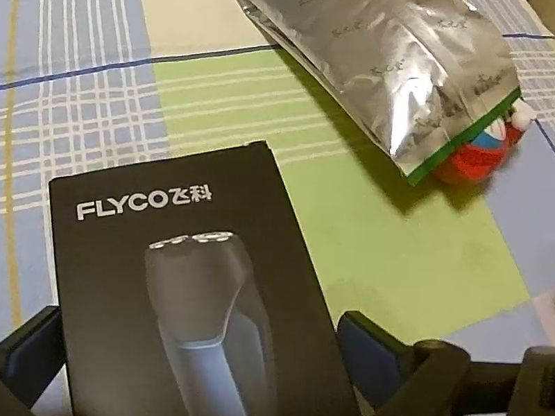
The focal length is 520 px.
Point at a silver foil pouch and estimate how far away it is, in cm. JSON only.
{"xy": [408, 58], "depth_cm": 20.8}
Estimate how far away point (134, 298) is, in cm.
13.7
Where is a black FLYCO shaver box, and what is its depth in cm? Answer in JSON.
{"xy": [200, 330], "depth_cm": 13.1}
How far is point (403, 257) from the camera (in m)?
0.21
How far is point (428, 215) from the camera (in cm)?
22.8
